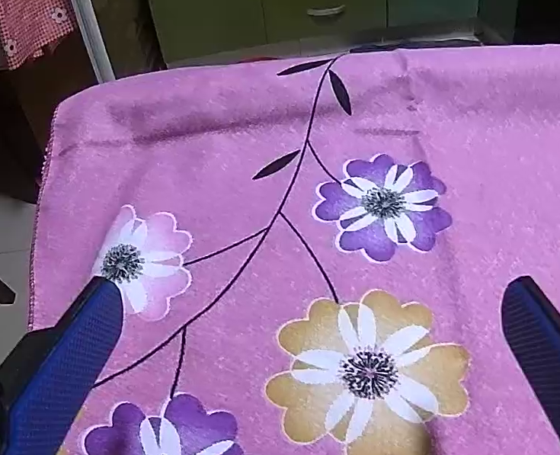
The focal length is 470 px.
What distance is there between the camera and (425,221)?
8.23 inches

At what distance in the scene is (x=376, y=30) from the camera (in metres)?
1.652

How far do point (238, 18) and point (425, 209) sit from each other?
1.555m

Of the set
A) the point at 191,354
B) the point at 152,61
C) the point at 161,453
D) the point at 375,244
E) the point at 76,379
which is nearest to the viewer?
the point at 76,379

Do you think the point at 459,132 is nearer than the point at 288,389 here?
No

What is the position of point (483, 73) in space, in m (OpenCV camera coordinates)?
(0.121, -0.089, 0.249)

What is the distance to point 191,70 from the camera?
288 mm

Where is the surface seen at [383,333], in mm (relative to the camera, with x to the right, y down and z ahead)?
(39, 42, 177)

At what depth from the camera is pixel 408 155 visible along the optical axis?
0.779ft

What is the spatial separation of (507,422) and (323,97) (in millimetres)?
194

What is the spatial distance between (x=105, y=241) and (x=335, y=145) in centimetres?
13.2

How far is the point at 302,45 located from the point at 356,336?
5.440ft

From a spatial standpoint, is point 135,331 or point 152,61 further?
point 152,61

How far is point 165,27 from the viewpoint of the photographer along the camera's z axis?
1565 mm

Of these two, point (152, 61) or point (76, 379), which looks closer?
point (76, 379)

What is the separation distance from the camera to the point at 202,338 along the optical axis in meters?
0.186

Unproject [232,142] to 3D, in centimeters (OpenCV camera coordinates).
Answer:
(-2.7, -4.8, 26.2)

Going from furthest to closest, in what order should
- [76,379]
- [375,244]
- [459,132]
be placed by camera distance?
[459,132] > [375,244] > [76,379]

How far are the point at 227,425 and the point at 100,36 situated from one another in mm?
1089

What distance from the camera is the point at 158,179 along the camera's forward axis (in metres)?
0.252

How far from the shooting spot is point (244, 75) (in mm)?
273

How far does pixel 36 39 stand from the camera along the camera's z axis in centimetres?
91.1

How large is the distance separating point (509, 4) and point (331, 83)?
5.006 ft
